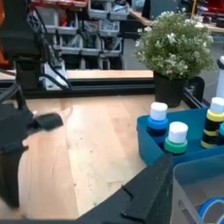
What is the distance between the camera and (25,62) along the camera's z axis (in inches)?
25.22

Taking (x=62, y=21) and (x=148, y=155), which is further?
(x=62, y=21)

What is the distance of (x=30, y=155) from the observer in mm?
487

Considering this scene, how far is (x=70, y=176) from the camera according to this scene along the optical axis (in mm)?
440

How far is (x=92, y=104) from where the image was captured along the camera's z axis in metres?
0.664

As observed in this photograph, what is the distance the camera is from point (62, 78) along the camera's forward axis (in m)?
0.699

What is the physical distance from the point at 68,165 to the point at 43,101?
240 millimetres

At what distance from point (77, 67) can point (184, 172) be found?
205.1 cm

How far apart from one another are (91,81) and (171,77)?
0.750 ft

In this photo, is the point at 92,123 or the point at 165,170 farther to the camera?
the point at 92,123

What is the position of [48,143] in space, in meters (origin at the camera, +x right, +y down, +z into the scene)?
(-0.107, 0.056, 0.520)

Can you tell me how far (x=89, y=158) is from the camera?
48.1 centimetres

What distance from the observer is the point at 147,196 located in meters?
0.068

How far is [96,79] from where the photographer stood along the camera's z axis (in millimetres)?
738

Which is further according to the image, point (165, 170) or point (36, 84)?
point (36, 84)

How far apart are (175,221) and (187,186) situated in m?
0.092

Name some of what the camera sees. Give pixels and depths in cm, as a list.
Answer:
- capped bottles (176, 134): 37.9 cm

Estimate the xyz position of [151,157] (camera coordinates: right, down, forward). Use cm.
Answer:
(6.4, 7.3, 43.5)
